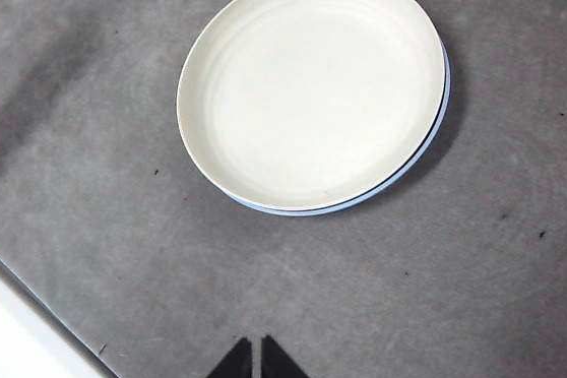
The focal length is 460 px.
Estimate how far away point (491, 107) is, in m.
0.33
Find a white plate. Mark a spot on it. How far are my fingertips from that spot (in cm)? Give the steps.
Where the fingertips would meet: pixel (257, 352), depth ≈ 12.3 cm
White plate: pixel (308, 101), depth ≈ 36.9 cm
Ahead = object depth − fingertip depth = 36.9 − 12.3 = 24.6 cm
Right of the fingertips ≈ 4.3 cm
Down from the fingertips ≈ -14.4 cm
Straight-line distance = √(ahead² + right² + down²) = √(24.6² + 4.3² + (-14.4)²) = 28.8 cm
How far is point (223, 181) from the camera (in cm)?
35.8
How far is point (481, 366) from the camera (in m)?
0.28
